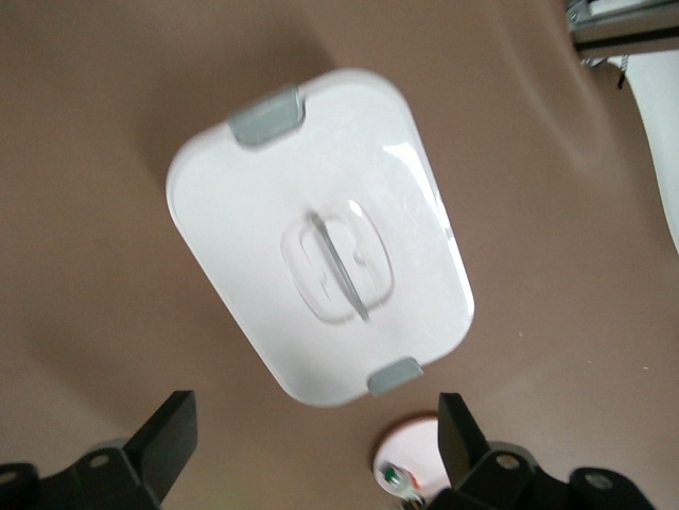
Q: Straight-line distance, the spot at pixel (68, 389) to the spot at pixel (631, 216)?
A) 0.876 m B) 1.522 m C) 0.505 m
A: A)
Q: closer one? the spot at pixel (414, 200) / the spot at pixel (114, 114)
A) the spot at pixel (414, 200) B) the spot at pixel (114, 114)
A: A)
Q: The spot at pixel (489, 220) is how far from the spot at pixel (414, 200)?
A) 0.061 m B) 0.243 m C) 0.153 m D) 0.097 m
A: B)
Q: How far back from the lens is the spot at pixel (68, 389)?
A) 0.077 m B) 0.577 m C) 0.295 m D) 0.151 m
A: B)
